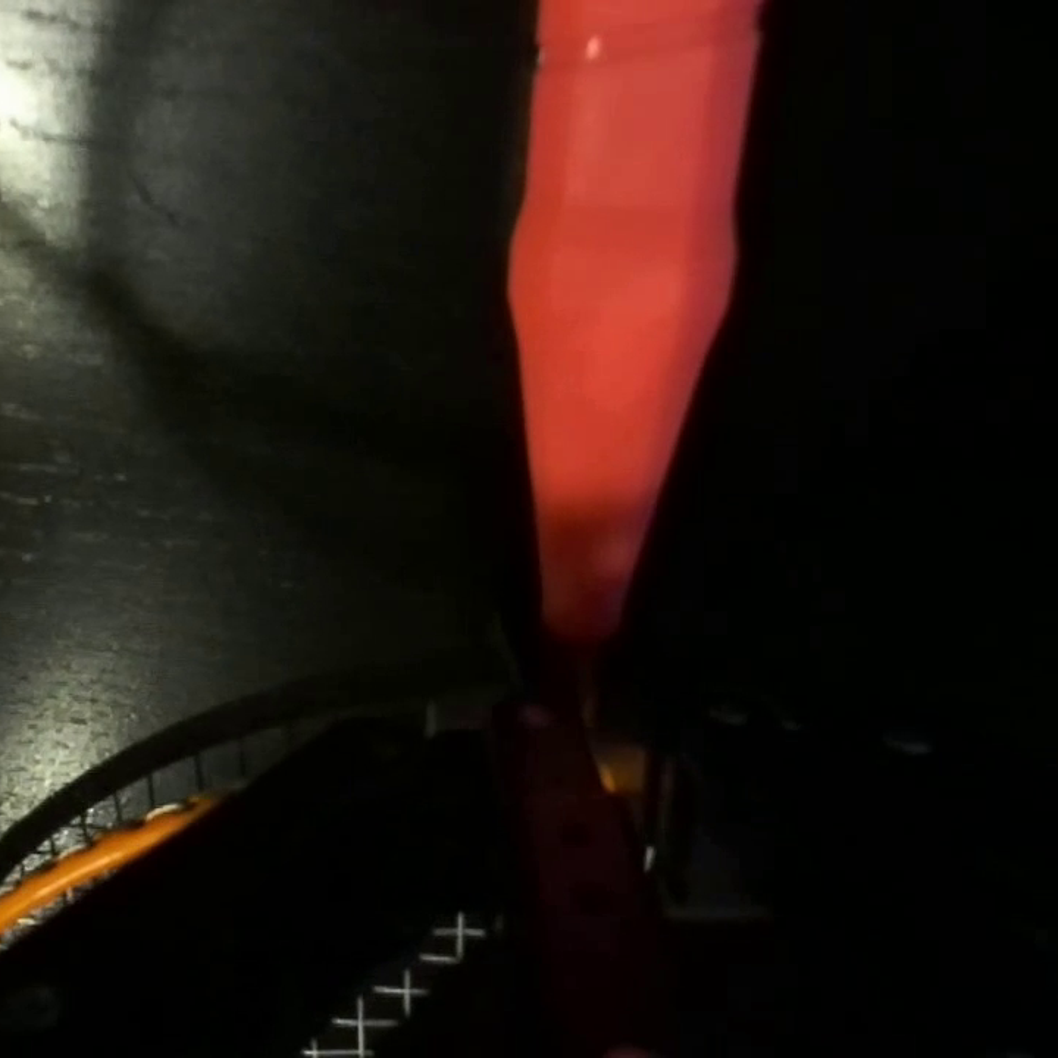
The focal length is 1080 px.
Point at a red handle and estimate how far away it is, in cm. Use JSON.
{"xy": [645, 60], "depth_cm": 12.7}
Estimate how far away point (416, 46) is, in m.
0.14
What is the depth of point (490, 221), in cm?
14.7
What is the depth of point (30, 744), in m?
0.20
